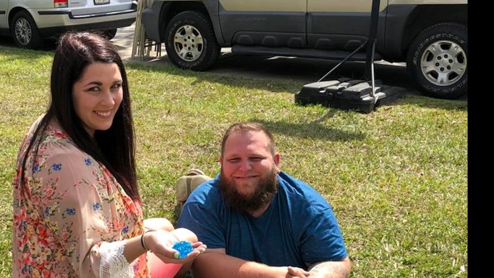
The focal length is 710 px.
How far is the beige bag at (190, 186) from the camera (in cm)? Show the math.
Opposite edges: (209, 176), (177, 210)
Actual span: about 35.1 cm
Span in pixels = sqrt((209 - 177)^2 + (210 - 176)^2) = 47 px
Distance from the camera = focal length * actual span / span in pixels = 710 * 35.1 / 47 = 530.2 cm
